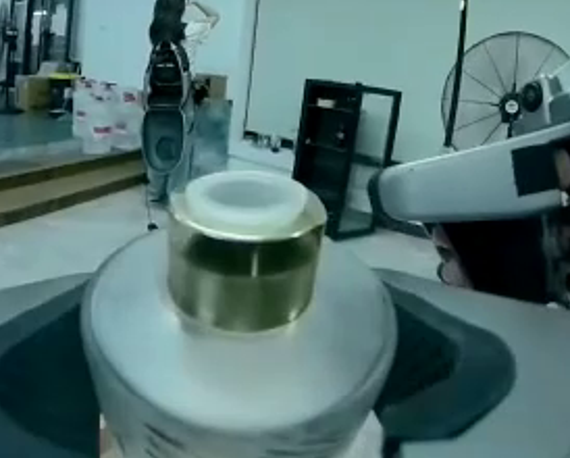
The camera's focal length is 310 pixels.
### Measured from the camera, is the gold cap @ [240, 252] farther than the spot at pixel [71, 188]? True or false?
False

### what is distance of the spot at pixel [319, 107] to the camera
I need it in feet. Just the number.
6.6

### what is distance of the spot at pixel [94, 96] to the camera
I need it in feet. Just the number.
7.6

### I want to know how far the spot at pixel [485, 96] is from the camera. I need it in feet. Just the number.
5.0

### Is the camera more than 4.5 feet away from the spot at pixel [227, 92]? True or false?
True

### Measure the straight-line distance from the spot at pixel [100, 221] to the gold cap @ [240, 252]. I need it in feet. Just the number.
7.2

